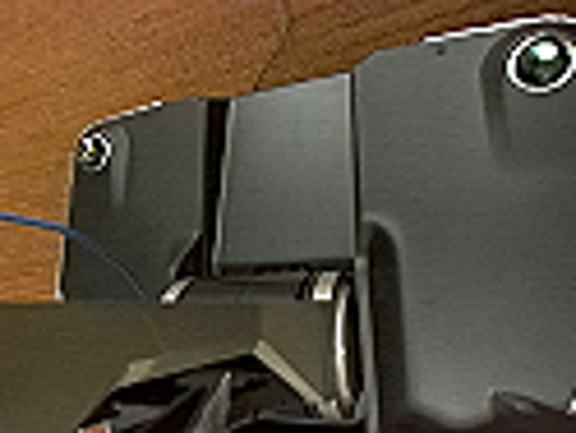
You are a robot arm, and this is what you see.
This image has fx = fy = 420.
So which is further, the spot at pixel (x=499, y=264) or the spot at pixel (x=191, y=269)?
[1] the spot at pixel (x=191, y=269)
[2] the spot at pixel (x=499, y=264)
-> 1
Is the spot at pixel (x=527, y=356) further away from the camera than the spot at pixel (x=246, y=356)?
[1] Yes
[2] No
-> 1
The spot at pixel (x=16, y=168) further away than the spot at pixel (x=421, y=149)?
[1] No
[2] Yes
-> 2
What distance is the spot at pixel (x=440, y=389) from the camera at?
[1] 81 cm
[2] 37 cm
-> 2
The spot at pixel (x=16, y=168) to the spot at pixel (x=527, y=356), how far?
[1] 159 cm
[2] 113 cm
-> 2
